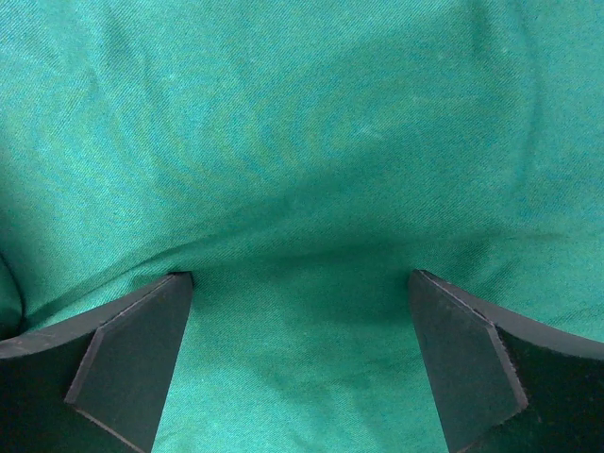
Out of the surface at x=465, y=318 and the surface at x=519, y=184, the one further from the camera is the surface at x=519, y=184.
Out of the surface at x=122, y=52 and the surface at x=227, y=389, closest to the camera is the surface at x=122, y=52.
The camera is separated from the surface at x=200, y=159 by 5.0 in.
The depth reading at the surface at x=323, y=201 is 5.1 in.
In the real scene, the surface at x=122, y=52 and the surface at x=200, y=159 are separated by 1.8 in, point to point.
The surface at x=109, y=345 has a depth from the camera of 3.5 in.
